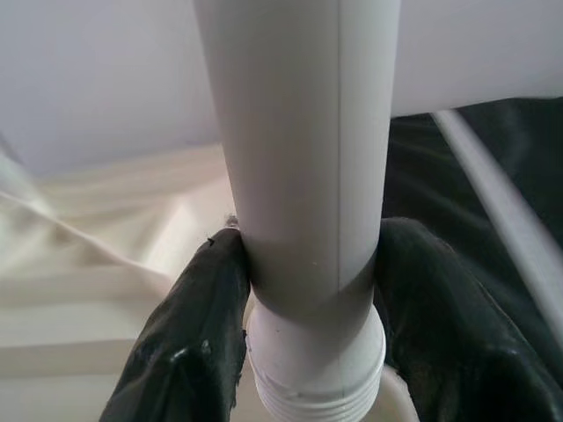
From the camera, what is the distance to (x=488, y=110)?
44.8 cm

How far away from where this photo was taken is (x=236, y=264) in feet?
0.255

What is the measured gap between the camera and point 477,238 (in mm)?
268

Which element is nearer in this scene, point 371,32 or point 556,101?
point 371,32

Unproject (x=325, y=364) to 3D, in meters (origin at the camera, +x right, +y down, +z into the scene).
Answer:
(0.011, 0.039, 0.088)

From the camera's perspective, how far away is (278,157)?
65mm

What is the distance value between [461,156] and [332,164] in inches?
14.58

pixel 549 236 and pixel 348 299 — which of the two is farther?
pixel 549 236

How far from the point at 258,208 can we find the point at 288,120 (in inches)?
0.79

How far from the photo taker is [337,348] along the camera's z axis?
0.285ft

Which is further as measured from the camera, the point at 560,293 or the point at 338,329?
the point at 560,293

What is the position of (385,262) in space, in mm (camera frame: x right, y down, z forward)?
(23, 12, 79)

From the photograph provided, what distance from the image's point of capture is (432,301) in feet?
0.207

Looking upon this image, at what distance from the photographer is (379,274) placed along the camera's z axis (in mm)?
82

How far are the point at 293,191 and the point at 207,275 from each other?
0.077 feet

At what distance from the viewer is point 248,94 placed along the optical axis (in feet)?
0.204

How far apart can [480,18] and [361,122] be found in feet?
1.516
